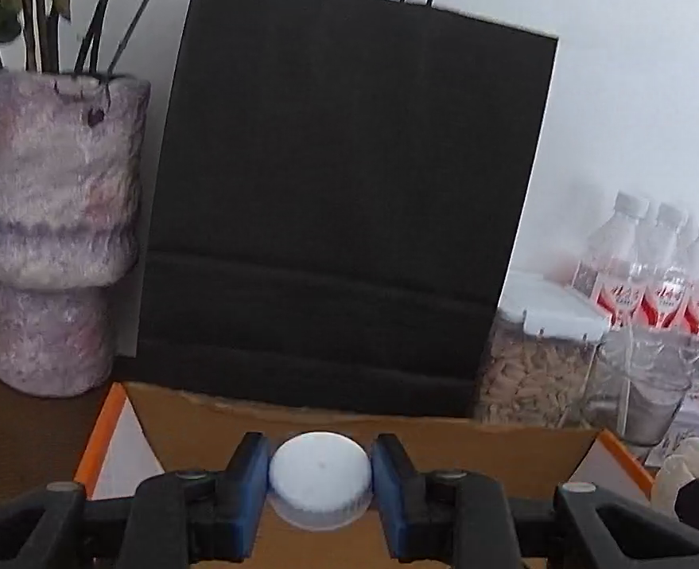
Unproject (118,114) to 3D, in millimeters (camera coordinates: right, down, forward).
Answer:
(-154, -115, 366)

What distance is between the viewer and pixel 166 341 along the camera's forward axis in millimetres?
408

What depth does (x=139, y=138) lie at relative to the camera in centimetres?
39.8

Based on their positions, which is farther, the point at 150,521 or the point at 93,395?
the point at 93,395

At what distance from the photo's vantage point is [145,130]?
43.3 centimetres

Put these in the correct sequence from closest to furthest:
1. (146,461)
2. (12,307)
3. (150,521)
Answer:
(150,521) → (146,461) → (12,307)

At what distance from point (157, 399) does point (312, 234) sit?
5.98 inches

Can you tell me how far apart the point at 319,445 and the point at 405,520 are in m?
0.035

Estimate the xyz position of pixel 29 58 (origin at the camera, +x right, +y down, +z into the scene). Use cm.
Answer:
(-20.5, -14.8, 32.5)

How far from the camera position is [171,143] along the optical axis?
37.1cm

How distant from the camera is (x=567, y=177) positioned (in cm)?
53.2

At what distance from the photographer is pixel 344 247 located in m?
0.408

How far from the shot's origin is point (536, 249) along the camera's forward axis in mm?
551

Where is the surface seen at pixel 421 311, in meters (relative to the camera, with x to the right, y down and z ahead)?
(0.052, 0.019, 0.426)

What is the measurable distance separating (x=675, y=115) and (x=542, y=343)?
0.294 metres

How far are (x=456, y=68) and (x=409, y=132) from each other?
0.182 ft

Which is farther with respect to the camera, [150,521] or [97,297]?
[97,297]

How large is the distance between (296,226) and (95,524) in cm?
32.3

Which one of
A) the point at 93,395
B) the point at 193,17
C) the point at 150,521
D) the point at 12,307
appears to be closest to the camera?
the point at 150,521

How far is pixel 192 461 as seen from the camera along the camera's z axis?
348 mm

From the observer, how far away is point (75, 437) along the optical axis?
37.5 cm

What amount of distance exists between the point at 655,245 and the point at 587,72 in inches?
7.06

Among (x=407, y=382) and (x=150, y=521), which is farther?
(x=407, y=382)
